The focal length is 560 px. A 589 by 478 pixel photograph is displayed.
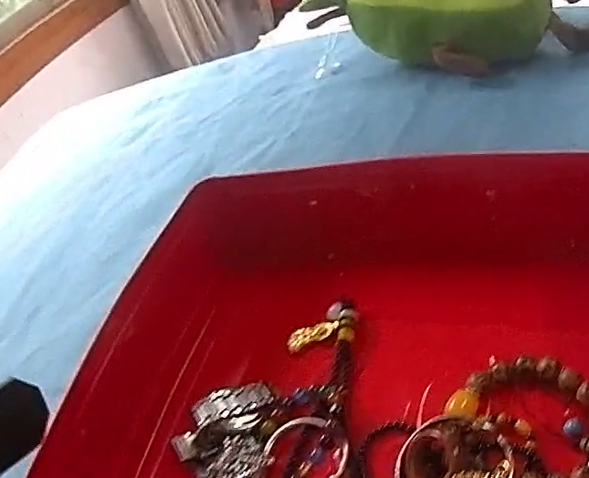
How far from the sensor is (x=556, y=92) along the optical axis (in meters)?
0.39

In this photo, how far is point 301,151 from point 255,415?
0.804ft

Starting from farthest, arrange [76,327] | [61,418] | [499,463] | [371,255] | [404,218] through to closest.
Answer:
1. [76,327]
2. [371,255]
3. [404,218]
4. [61,418]
5. [499,463]

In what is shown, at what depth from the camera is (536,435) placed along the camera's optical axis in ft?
0.69

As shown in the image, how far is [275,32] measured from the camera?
186.2cm

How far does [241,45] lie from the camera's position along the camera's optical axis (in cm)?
232.6

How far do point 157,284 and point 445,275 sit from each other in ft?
0.54

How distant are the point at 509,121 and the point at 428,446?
0.26 meters

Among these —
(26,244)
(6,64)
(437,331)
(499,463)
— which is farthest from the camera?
(6,64)

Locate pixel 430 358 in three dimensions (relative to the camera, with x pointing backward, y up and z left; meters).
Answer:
(-0.265, -0.059, -0.066)

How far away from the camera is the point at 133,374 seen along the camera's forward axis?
0.29 metres

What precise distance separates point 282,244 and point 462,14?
0.24 m

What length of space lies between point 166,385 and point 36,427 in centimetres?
18.8

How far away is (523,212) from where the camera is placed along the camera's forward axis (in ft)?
0.87

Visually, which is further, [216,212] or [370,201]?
[216,212]

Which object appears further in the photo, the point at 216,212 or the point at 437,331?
the point at 216,212

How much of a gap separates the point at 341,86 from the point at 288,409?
1.130ft

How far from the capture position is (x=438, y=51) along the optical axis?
1.466ft

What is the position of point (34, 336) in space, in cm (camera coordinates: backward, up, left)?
(-43.6, -7.1, 22.6)

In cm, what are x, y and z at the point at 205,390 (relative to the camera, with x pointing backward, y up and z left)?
(-31.1, -8.4, 5.4)

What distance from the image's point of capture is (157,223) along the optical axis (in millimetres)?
471

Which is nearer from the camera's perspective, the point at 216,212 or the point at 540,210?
the point at 540,210

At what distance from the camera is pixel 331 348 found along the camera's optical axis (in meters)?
0.30
